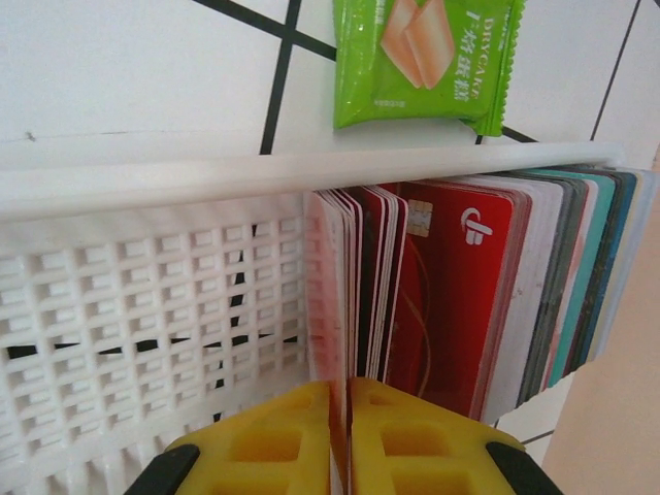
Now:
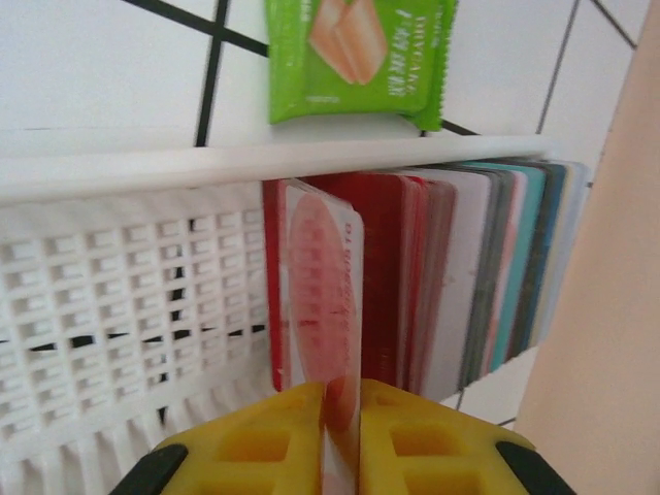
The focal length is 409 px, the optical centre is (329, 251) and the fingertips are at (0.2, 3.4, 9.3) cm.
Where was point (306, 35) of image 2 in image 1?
[378, 38]
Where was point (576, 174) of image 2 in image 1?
[646, 183]
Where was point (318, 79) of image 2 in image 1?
[386, 83]
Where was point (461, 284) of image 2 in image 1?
[528, 296]
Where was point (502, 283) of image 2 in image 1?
[567, 295]
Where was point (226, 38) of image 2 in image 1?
[296, 41]
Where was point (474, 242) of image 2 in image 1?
[544, 253]
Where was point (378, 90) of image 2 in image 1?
[444, 94]
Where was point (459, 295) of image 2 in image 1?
[525, 307]
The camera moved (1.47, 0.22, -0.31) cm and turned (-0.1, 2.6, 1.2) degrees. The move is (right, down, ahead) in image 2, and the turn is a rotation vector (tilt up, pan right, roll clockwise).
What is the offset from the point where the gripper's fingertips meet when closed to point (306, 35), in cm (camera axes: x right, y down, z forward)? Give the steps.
Same point in image 1: (378, 38)
Lens distortion: small
Corrected for the turn = (378, 38) rotated by (0.1, -2.6, -1.2) degrees = (355, 37)
Disparity in x = 355 − 306 = 49 px
Pixels from centre = 355 − 329 = 26 px
Depth = (focal length × move right − pixels from centre × move ahead) / disparity = (409 × 1.47 − 26 × (-0.31)) / 49 = (601.23 − (-8.06)) / 49 = 609.29 / 49 = 12.4 cm
Right of the camera = (x − centre x) × depth / focal length = (306 − 329) × 12.4 / 409 = -0.7 cm
Down from the camera = (y − centre y) × depth / focal length = (35 − 251) × 12.4 / 409 = -6.5 cm
Offset = (right, down, depth) − fingertips = (-0.7, -6.5, 12.4) − (0.2, 3.4, 9.3) = (-0.9, -9.9, 3.1) cm
Between the fingers? no
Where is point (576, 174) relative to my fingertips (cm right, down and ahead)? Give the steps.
Same point in image 1: (646, 183)
Lens distortion: small
Corrected for the turn = (646, 183) rotated by (0.1, -2.6, -1.2) degrees = (616, 178)
Disparity in x = 616 − 576 = 40 px
Pixels from centre = 616 − 329 = 287 px
Depth = (focal length × move right − pixels from centre × move ahead) / disparity = (409 × 1.47 − 287 × (-0.31)) / 40 = (601.23 − (-88.97)) / 40 = 690.2 / 40 = 17.3 cm
Right of the camera = (x − centre x) × depth / focal length = (576 − 329) × 17.3 / 409 = 10.4 cm
Down from the camera = (y − centre y) × depth / focal length = (174 − 251) × 17.3 / 409 = -3.3 cm
Offset = (right, down, depth) − fingertips = (10.4, -3.3, 17.3) − (0.2, 3.4, 9.3) = (10.2, -6.7, 8.0) cm
Between the fingers? no
